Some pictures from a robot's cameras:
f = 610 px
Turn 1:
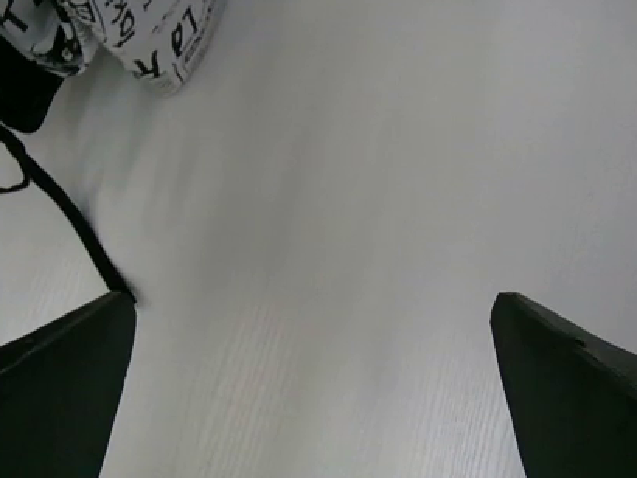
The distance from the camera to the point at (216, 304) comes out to 0.404 m.
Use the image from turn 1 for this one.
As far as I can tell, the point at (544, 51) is 0.410 m from the camera.
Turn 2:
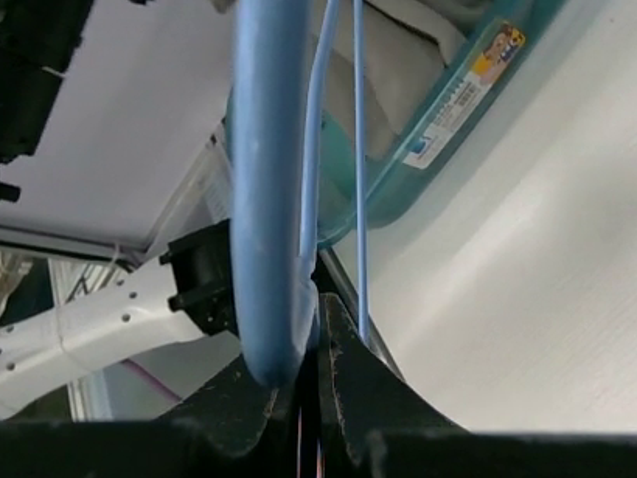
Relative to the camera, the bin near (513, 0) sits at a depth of 0.391 m.
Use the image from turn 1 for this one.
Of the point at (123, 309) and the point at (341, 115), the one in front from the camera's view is the point at (123, 309).
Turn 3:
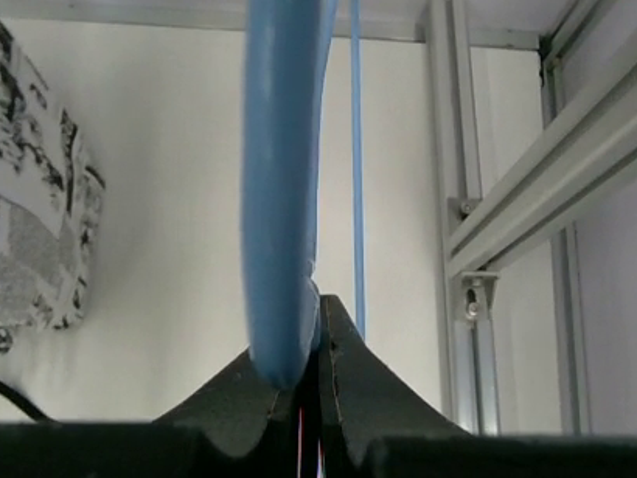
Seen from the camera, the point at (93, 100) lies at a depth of 0.644 m.
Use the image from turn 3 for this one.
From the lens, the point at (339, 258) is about 0.611 m away.
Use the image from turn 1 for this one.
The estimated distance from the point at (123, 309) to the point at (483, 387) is 0.290 m.
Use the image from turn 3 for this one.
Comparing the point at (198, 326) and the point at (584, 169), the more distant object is the point at (198, 326).
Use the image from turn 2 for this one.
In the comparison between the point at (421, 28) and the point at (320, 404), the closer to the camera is the point at (320, 404).
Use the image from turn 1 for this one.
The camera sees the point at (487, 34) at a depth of 0.416 m.
